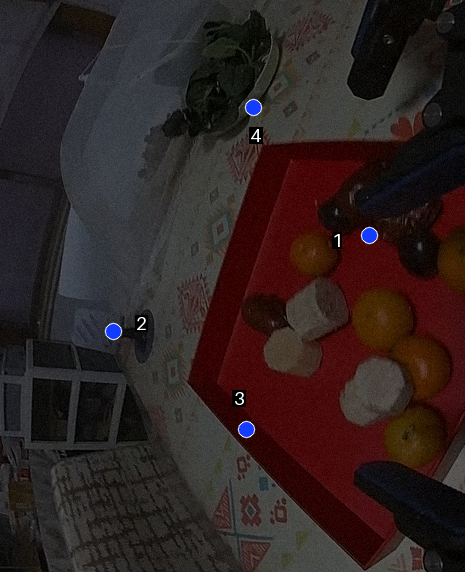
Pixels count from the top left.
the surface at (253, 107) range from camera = 0.403 m
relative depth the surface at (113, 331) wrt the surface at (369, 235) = 0.261 m
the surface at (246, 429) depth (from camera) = 0.268 m
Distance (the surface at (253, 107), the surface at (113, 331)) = 0.354 m
